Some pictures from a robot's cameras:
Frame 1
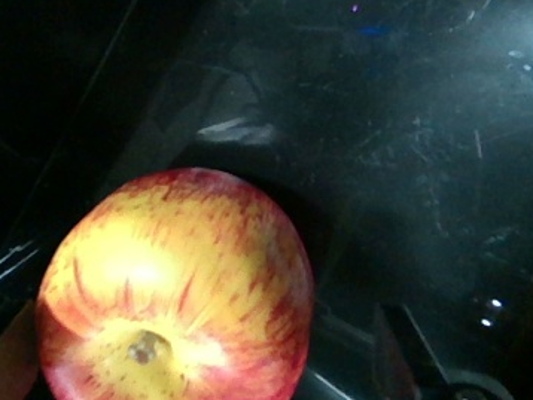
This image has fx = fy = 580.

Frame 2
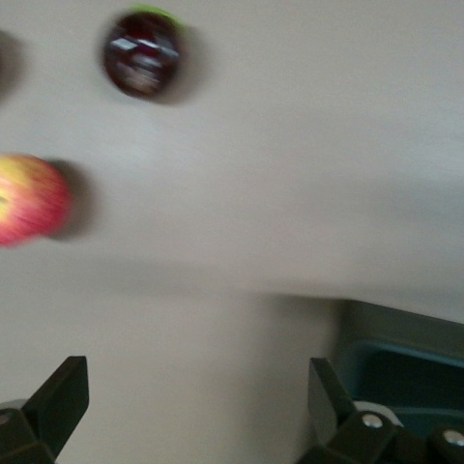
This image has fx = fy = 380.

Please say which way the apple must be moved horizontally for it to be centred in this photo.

right

